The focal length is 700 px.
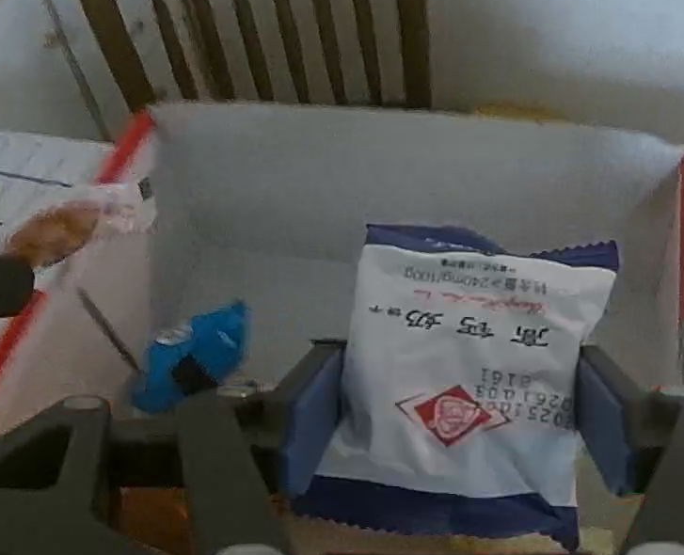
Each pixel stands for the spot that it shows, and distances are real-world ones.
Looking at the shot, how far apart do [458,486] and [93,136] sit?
39.32 inches

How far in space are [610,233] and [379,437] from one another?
0.775 feet

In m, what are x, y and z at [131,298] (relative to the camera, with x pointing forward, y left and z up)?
(0.371, 0.115, -0.013)

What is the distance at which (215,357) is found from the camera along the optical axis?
1.090 feet

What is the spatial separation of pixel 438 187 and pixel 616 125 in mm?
918

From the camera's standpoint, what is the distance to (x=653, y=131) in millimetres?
1116

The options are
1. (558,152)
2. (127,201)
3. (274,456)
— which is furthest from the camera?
(558,152)

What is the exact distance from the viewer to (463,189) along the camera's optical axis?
0.34 metres

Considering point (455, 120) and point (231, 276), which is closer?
point (455, 120)

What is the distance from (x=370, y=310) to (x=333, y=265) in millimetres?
265

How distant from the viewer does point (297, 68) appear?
3.223 feet

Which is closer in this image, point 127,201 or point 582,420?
point 582,420

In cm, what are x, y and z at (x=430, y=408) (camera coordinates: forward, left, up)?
(13.9, -1.7, -2.7)

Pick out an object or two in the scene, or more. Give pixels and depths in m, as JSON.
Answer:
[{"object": "blue packet", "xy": [198, 346], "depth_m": 0.327}]

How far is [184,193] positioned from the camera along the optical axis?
40.7 centimetres

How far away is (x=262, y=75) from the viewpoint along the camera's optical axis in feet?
3.23

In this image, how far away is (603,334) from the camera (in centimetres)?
35.0

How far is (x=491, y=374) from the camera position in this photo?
13.9cm
